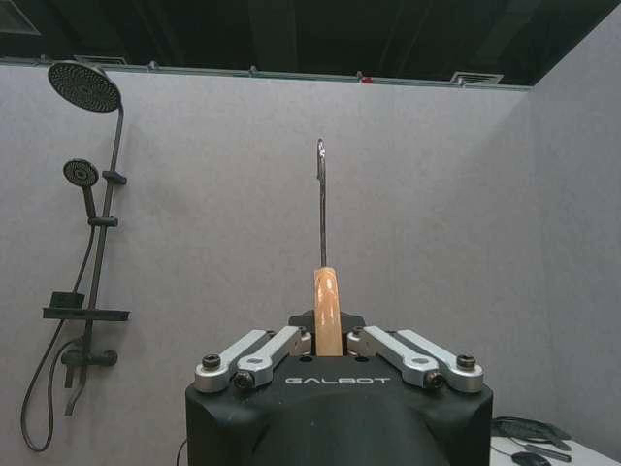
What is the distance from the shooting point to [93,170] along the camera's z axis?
1.401 metres

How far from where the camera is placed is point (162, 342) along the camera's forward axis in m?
1.475

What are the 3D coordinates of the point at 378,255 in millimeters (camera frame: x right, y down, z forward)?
(299, 86, 1566)

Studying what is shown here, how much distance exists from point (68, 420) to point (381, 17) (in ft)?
14.070

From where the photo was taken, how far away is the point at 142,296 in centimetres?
150.9

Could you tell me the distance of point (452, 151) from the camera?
1670 millimetres

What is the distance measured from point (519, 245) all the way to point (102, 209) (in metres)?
1.752

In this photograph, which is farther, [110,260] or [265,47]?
[265,47]

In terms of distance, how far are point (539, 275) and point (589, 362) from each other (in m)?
0.377

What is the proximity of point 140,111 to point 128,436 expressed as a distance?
4.352 ft

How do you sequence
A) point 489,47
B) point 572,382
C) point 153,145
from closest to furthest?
point 572,382 → point 153,145 → point 489,47

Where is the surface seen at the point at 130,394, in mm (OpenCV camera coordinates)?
(-667, 608, 1432)

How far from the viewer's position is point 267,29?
3504 millimetres

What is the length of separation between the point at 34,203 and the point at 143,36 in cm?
356.0

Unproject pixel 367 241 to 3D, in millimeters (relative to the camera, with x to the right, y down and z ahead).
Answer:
(253, 26, 1577)

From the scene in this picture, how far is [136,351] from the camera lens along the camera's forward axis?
4.806ft

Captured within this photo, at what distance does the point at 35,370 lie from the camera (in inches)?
56.56

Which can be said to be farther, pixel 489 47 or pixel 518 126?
pixel 489 47

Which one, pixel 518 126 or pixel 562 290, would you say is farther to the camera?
pixel 518 126

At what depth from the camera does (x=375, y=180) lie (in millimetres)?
1633

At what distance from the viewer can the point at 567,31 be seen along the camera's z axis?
389.0 centimetres

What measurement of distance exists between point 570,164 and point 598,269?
41.8 cm

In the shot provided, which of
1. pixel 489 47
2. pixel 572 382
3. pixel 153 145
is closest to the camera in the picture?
pixel 572 382
